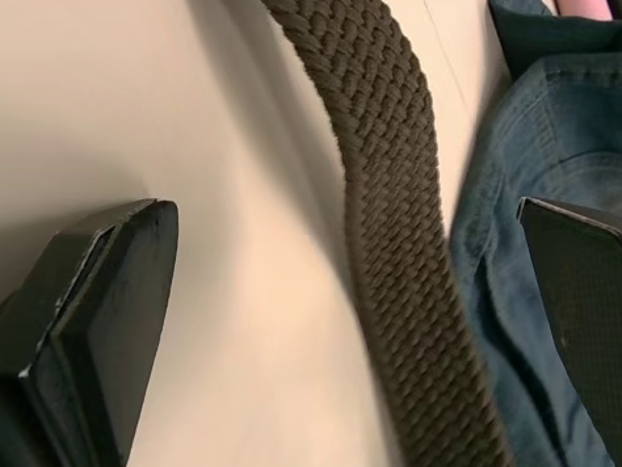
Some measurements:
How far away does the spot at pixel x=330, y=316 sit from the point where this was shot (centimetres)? 14.0 cm.
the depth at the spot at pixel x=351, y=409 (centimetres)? 14.2 cm.
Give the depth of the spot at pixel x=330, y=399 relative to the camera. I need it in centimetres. 13.5 cm.
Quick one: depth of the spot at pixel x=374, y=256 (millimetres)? 147 mm.
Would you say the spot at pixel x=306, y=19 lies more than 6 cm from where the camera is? Yes.
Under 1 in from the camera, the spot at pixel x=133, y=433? No.
